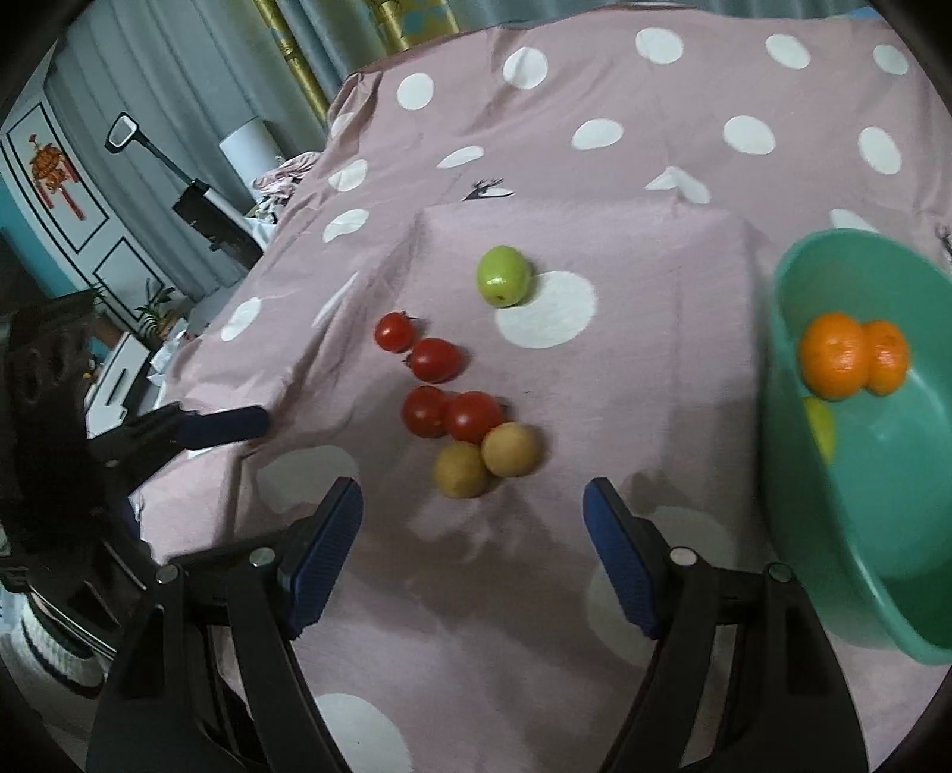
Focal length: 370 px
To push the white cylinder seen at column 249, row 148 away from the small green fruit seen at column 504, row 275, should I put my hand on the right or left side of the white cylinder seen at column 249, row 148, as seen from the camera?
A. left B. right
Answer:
B. right
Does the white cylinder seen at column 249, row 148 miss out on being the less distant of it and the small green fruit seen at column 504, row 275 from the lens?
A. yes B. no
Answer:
A. yes
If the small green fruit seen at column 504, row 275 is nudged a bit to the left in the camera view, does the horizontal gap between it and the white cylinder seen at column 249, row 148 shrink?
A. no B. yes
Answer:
B. yes
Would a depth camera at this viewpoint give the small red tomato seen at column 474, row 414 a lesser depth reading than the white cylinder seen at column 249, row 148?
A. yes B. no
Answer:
A. yes
